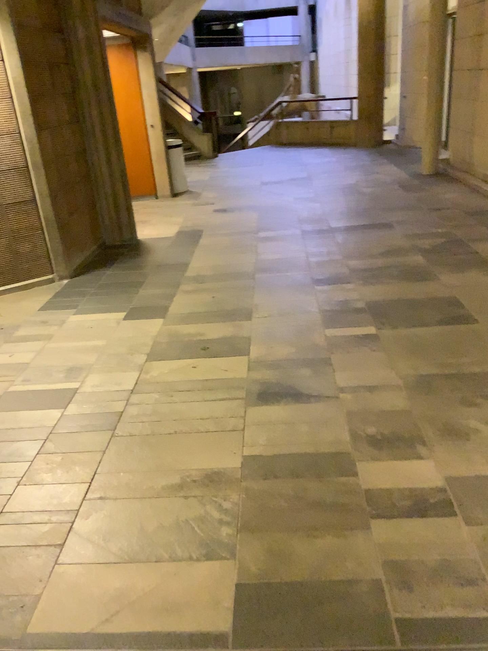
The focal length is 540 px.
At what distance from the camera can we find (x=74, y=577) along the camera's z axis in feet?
5.69

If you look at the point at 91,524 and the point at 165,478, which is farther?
the point at 165,478

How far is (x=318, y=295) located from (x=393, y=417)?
1539 mm

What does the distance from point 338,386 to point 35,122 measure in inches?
125

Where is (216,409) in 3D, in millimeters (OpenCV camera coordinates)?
(-128, 435, 2584)

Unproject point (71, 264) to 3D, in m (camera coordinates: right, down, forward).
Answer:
(-1.50, -0.47, 4.73)

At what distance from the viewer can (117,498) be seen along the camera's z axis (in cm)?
206

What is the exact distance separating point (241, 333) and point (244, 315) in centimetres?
28

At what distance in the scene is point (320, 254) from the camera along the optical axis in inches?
184

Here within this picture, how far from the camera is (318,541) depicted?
179 centimetres

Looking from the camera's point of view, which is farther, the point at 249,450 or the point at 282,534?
the point at 249,450

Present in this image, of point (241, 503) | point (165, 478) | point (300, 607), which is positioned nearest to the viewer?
point (300, 607)

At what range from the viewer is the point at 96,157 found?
4.97 meters

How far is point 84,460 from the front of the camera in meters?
2.29

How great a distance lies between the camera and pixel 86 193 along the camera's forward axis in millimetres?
4957

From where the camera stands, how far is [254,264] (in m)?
4.58

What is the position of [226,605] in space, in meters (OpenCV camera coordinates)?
(-0.05, 0.85, 1.60)

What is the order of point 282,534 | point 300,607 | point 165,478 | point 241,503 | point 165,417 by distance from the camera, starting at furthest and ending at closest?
1. point 165,417
2. point 165,478
3. point 241,503
4. point 282,534
5. point 300,607

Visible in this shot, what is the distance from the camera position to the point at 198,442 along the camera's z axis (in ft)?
7.73

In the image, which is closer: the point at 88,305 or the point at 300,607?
the point at 300,607

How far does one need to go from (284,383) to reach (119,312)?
5.16 feet

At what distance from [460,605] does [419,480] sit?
1.72 ft

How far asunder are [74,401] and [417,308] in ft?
7.12
